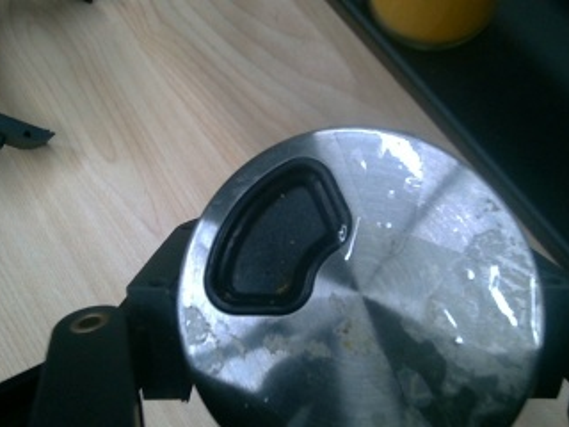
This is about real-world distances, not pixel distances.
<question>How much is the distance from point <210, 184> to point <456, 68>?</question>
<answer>146 mm</answer>
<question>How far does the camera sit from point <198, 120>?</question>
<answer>216 mm</answer>
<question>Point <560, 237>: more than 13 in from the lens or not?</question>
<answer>no</answer>
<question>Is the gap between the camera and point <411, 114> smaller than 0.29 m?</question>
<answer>yes</answer>
